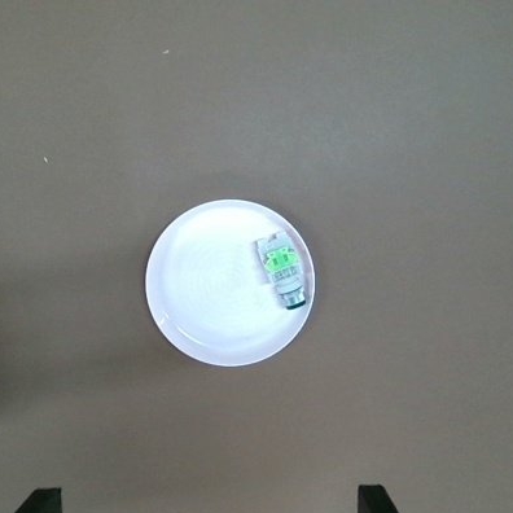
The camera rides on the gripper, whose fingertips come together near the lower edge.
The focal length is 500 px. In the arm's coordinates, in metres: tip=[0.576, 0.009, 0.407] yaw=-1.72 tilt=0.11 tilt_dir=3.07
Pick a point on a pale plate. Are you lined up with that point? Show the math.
Pale plate: pixel (210, 294)
Where the gripper would land: (226, 284)
Error right in the picture: about -0.019 m
Error up in the picture: about -0.011 m
Picture right, in the arm's axes = (cos(yaw), sin(yaw)) = (cos(-1.72), sin(-1.72)) = (-0.149, -0.989)
Picture up, in the arm's axes = (-sin(yaw), cos(yaw)) = (0.989, -0.149)
Move = error right * picture right + error up * picture up = -0.019 * (-0.149, -0.989) + (-0.011) * (0.989, -0.149) = (-0.008, 0.020) m
New position = tip + move = (0.576, 0.009) + (-0.008, 0.020) = (0.568, 0.029) m
Length of the move = sqrt((-0.008)^2 + 0.020^2) = 0.022 m
Lined up (within 0.02 m)? 0.022 >= 0.02, so no
